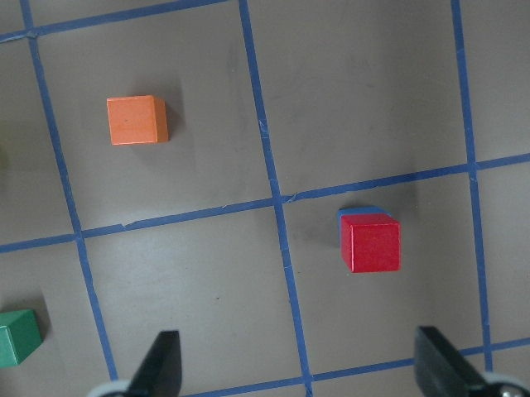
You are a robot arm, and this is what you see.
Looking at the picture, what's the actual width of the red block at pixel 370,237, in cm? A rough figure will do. 6 centimetres
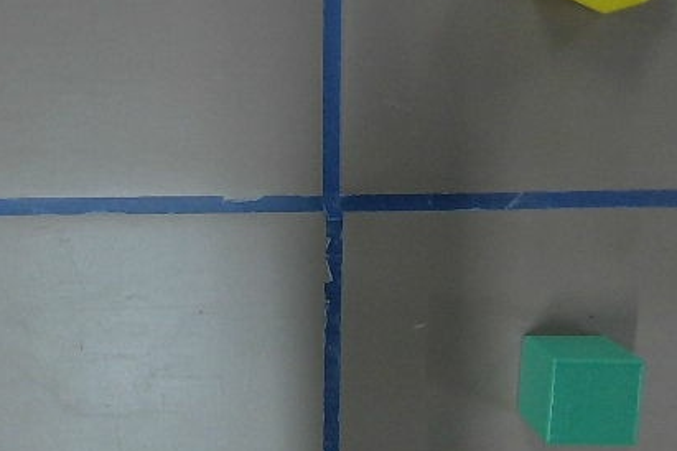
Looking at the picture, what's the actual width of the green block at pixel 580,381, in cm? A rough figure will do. 6 centimetres
